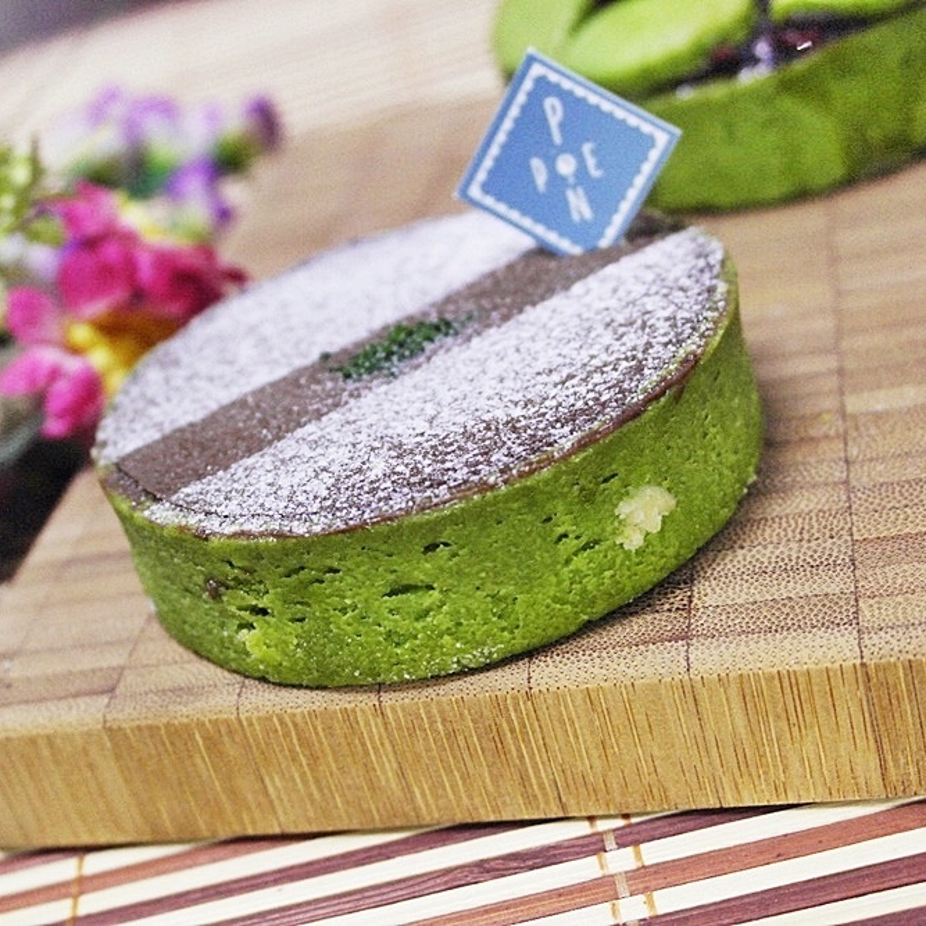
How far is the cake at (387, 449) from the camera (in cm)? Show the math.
Edge pixels: (130, 555), (748, 351)
Actual size ≈ 8.4 cm
Size in the image = √((748 − 130)² + (555 − 351)²) = 651 px
Focal length ≈ 1780 px
Distance = focal length × actual size / size in the image = 1780 × 8.4 / 651 = 23.0 cm
